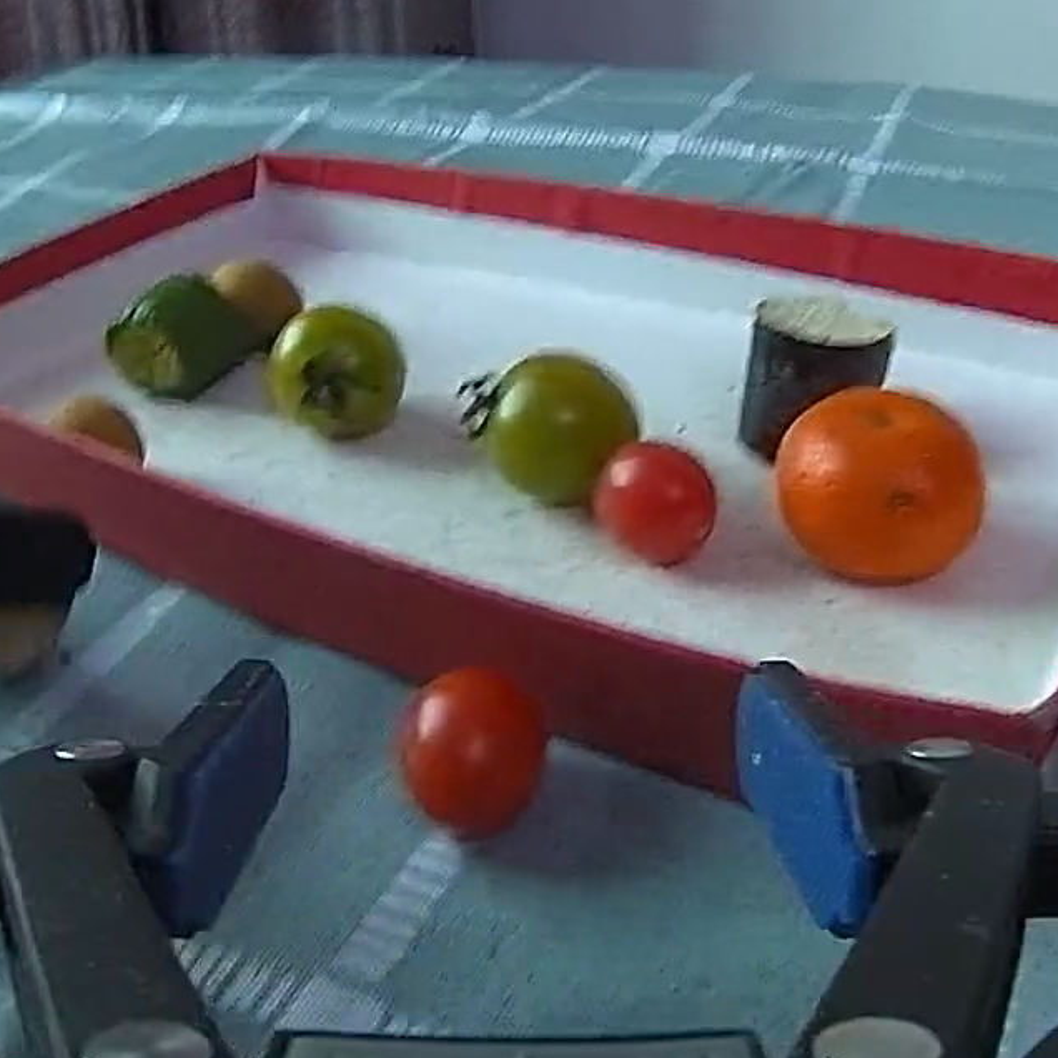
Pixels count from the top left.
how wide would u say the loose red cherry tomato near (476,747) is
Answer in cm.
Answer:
2.5
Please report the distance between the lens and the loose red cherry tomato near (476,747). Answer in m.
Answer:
0.192
